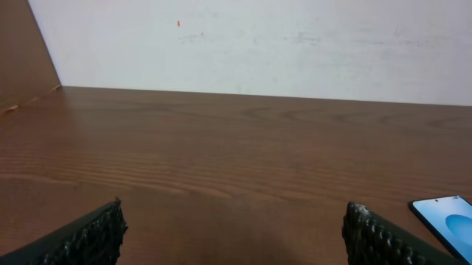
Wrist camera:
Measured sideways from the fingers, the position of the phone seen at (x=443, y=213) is 252 mm right.
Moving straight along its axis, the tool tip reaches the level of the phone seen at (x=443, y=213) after 147 mm.
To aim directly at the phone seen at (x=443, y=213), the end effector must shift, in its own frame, down.
